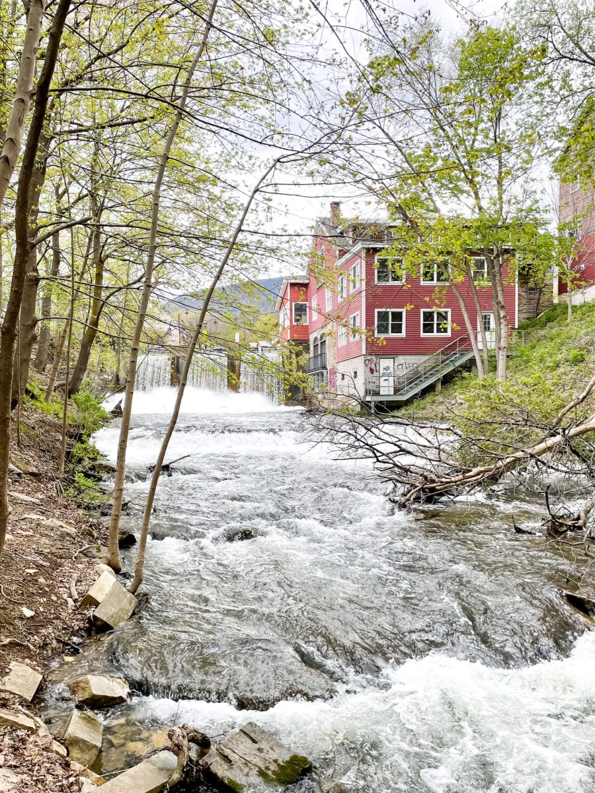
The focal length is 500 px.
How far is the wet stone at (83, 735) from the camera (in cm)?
300.0
